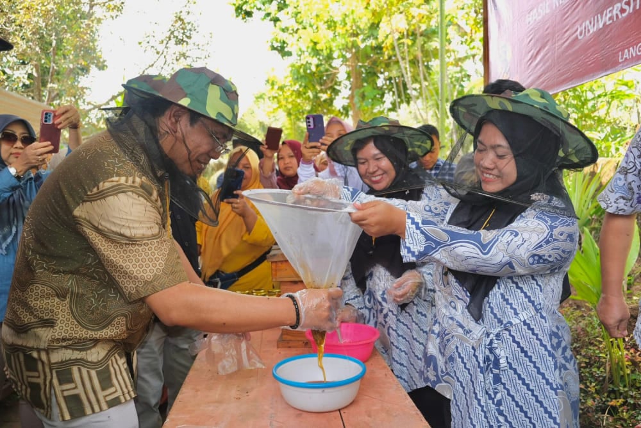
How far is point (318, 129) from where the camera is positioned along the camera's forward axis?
4613mm

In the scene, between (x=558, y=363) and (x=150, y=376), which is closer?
(x=558, y=363)

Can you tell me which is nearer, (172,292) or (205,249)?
(172,292)

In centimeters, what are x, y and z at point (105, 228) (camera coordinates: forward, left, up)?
(179, 72, -5)

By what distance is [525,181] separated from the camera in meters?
2.13

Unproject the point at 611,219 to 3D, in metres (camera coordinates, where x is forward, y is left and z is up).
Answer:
(2.45, -1.33, -0.02)

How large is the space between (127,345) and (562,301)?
186 cm

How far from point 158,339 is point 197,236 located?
0.93m

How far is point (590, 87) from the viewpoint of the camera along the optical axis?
629 cm

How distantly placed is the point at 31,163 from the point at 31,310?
2.09m

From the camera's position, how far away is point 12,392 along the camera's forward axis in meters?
4.93

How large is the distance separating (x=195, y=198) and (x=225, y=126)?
1.13ft

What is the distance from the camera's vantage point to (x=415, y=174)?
116 inches

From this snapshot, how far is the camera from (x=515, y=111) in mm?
2119

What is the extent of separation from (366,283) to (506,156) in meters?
1.17

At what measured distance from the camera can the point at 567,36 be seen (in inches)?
126

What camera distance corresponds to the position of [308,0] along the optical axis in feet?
36.2

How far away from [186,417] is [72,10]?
45.6 ft

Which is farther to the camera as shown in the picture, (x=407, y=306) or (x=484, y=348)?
(x=407, y=306)

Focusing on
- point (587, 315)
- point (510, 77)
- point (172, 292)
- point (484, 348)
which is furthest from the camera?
point (587, 315)

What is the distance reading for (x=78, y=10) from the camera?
1341cm

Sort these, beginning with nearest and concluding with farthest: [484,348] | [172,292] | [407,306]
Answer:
[172,292], [484,348], [407,306]

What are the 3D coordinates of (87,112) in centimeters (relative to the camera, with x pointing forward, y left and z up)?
(1468, 637, 277)
